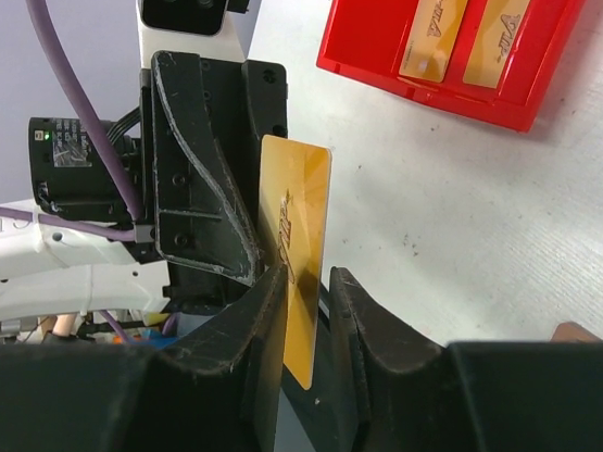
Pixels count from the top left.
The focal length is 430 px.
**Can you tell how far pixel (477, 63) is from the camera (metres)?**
~0.315 metres

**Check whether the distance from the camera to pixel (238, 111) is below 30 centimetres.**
Yes

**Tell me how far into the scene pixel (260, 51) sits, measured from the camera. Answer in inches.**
~24.7 inches

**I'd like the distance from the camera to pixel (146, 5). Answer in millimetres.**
~205 millimetres

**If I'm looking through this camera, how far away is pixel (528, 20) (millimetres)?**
~241 millimetres

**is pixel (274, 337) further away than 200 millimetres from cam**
No

